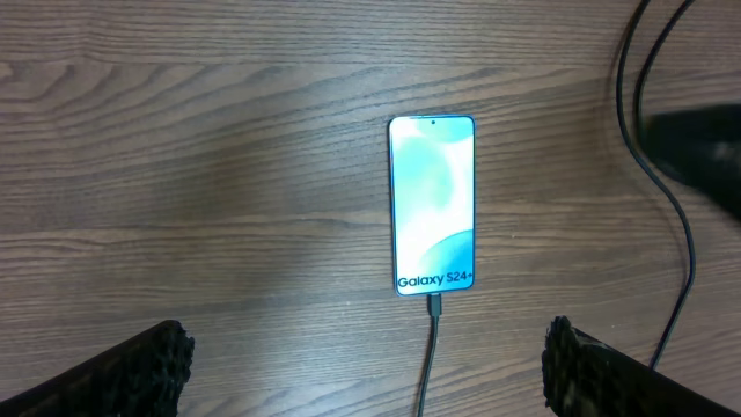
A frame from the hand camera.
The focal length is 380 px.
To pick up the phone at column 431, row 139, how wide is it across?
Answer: 7.5 centimeters.
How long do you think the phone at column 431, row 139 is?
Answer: 15.6 centimeters.
